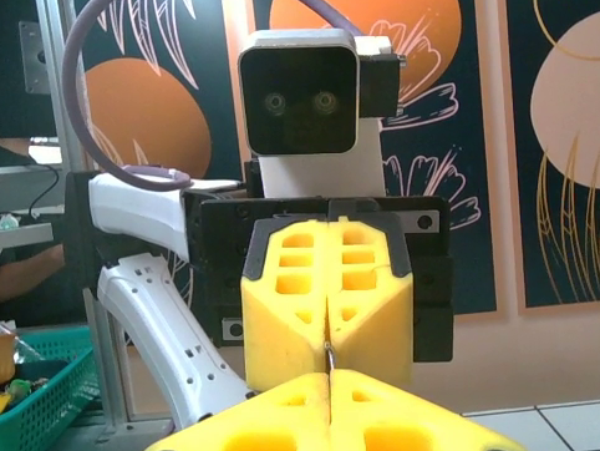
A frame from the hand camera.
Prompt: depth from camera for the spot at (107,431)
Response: 72.4 centimetres

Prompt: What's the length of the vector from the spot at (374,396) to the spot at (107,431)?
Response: 75.7 centimetres

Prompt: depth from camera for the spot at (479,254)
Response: 70.7 centimetres

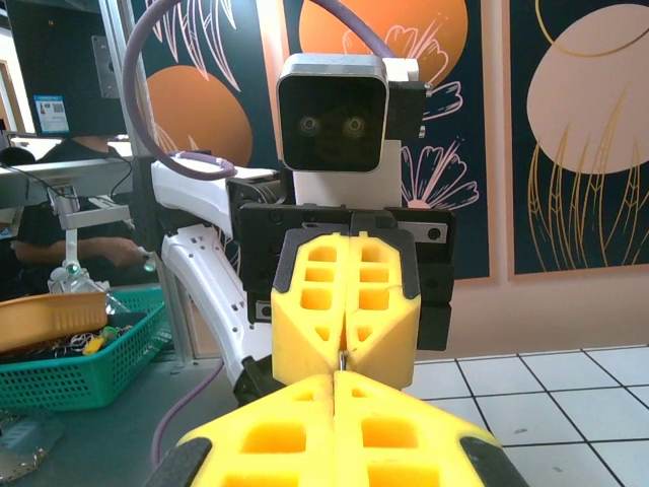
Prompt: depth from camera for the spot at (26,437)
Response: 58.0 centimetres

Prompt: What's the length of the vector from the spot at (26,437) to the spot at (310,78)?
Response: 69.6 centimetres

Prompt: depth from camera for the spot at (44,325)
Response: 60.6 centimetres

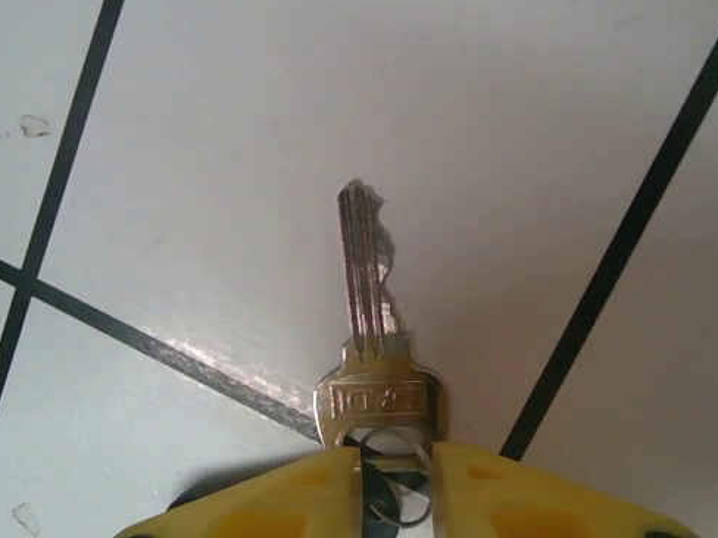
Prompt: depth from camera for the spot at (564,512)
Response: 6.9 centimetres

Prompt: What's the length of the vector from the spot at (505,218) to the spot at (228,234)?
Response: 5.0 centimetres

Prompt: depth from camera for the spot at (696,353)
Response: 9.4 centimetres

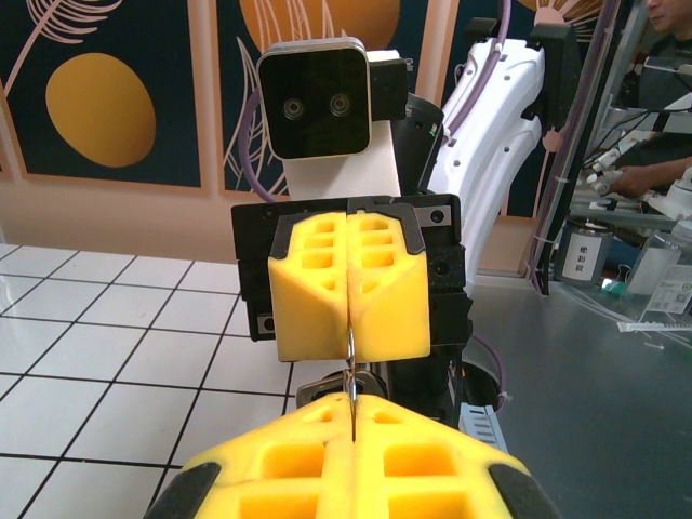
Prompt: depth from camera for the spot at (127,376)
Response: 49.3 centimetres

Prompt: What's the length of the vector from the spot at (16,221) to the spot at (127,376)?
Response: 50.5 centimetres

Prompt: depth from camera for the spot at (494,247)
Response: 78.1 centimetres

